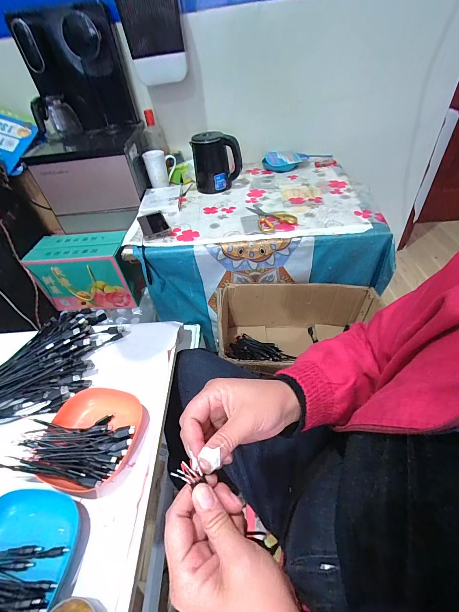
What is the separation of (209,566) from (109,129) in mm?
1199

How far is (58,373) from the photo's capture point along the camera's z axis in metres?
0.506

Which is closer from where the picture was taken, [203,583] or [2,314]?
[203,583]

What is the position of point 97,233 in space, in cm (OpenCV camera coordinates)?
(-47.5, -26.1, 100.3)

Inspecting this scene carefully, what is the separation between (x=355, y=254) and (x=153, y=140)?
81.3cm

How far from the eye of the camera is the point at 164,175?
1.017m

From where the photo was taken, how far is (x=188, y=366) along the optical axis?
52.7cm

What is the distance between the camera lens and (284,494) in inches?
16.56

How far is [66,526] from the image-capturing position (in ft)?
1.141

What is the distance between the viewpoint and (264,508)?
0.438 metres

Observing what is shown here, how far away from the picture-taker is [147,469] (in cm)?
39.3

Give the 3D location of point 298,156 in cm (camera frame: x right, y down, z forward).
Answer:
(26.5, -57.3, 107.0)

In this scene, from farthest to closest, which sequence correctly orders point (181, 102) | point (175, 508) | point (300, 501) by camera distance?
point (181, 102) → point (300, 501) → point (175, 508)

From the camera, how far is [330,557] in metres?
0.296

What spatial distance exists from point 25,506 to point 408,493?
0.435m

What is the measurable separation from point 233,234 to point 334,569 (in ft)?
2.221

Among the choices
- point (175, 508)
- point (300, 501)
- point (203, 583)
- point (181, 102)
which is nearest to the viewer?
point (203, 583)

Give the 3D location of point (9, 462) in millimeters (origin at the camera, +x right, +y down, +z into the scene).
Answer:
(-299, 213, 380)

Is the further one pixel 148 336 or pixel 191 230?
pixel 191 230

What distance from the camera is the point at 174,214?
2.922ft

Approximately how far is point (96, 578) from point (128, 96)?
48.58 inches

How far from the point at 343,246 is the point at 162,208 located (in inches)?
22.10

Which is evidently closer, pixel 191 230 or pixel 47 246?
pixel 191 230
